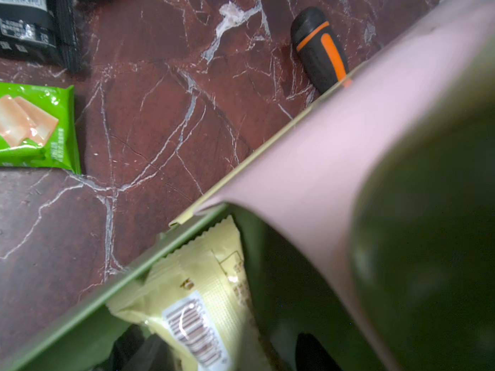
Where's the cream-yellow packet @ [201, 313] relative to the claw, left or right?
left
